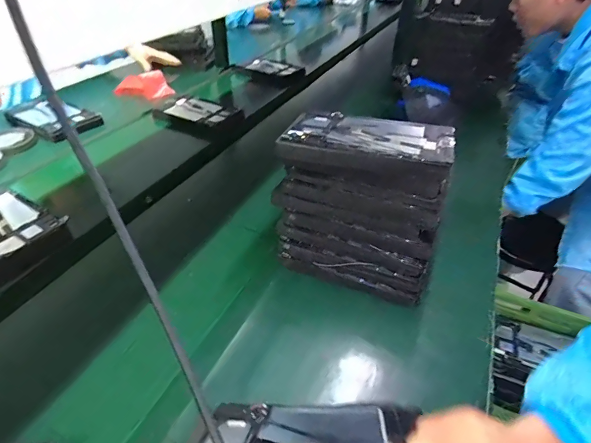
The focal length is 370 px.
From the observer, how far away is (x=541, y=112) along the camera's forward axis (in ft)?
4.580

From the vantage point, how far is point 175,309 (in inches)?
25.89

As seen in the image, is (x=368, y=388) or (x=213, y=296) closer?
(x=368, y=388)

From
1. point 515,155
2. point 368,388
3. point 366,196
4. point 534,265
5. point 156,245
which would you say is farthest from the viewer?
point 515,155

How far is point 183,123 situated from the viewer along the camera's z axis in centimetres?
111.1

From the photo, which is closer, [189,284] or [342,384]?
[342,384]

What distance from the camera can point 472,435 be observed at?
0.987 ft

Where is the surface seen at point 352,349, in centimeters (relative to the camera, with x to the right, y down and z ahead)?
(8.3, 18.7, 54.1)

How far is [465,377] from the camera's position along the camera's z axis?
52.3 centimetres

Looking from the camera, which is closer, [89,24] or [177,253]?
[177,253]

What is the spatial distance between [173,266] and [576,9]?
3.267ft

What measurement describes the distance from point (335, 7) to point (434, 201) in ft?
8.193

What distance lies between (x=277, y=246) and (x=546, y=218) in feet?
3.142

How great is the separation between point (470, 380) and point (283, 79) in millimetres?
1133

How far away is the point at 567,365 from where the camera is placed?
0.369 meters

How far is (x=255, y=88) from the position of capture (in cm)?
152.7

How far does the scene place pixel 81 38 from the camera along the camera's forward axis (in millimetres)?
1981

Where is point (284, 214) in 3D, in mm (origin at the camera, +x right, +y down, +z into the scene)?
(-19, -12, 629)

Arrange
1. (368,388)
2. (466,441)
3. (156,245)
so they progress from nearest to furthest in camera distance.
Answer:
(466,441) → (368,388) → (156,245)

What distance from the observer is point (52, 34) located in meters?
1.785

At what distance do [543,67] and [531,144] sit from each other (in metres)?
0.450

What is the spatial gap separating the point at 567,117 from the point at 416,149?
19.44 inches

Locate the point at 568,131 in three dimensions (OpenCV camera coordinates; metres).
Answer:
(0.584, -0.193, 0.796)
